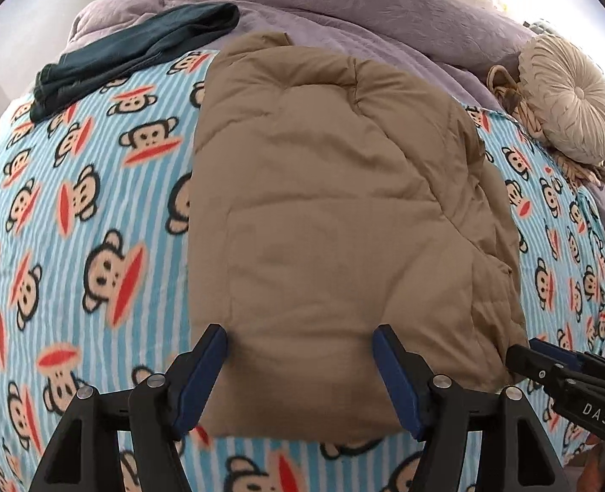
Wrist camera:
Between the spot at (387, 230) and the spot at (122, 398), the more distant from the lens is the spot at (387, 230).
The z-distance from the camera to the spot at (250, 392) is 113 mm.
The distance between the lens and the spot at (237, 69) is 186 mm.
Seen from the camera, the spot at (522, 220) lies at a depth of 328 mm.
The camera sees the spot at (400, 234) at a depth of 132 mm.
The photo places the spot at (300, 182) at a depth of 142 mm.
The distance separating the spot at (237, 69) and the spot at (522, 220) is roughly 464 mm.
